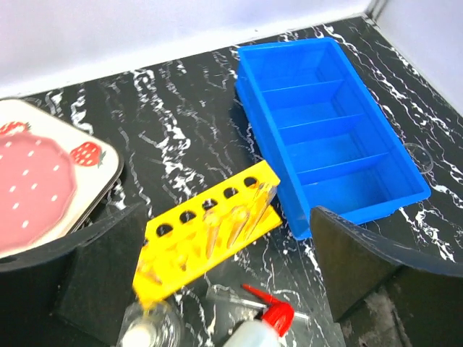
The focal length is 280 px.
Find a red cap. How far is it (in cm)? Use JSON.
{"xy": [278, 316], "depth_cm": 35.0}
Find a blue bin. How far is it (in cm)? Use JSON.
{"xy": [336, 155], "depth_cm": 51.5}
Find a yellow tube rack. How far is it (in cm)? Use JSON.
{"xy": [174, 259], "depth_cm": 36.6}
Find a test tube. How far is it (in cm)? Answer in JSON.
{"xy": [265, 191], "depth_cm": 37.3}
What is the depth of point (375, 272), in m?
0.08
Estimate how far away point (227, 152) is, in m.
0.50
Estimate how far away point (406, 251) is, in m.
0.09
